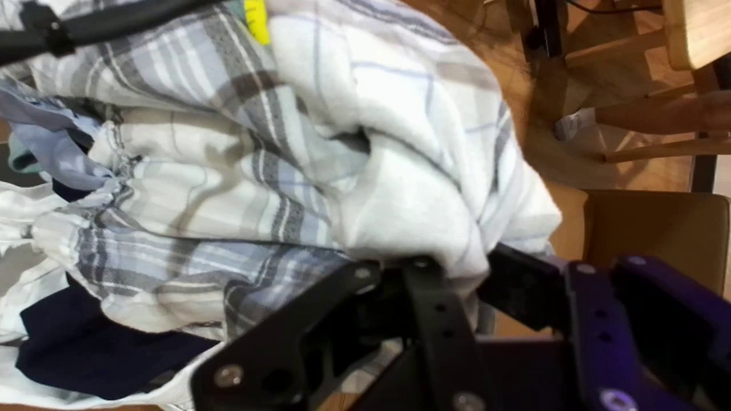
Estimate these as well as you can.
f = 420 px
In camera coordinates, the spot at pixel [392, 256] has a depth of 132 mm.
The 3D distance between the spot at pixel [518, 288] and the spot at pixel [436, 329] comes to 37 mm.
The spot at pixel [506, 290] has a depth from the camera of 121 mm.
